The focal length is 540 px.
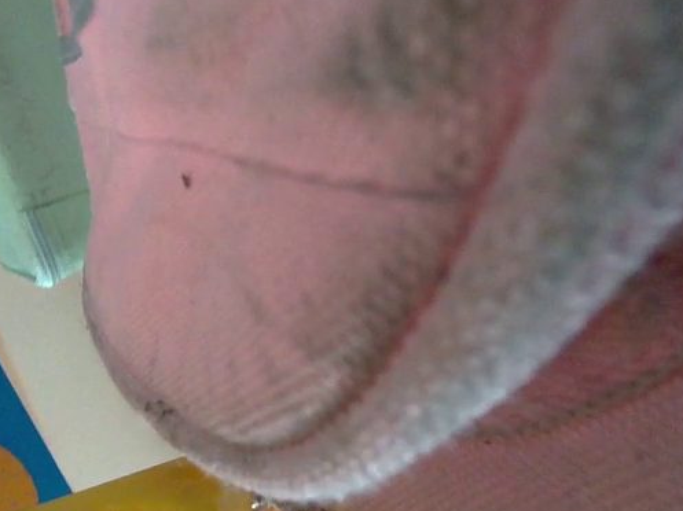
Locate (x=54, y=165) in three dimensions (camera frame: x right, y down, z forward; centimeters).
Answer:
(-17.4, -5.4, 32.6)

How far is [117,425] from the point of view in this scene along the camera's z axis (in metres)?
0.72

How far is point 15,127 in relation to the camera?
31.3cm

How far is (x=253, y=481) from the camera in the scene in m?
0.07

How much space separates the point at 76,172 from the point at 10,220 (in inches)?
2.20

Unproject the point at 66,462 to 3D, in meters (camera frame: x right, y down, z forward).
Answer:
(-0.356, 0.267, 0.680)

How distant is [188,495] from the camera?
7.2cm

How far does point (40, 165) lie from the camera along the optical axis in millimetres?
321

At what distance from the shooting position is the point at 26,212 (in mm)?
321

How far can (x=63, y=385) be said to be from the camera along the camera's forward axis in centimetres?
70.1

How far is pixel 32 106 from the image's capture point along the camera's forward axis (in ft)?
1.04

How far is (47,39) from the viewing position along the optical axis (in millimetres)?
321

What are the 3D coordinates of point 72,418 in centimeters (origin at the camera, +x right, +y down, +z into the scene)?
(-35.5, 21.4, 69.6)
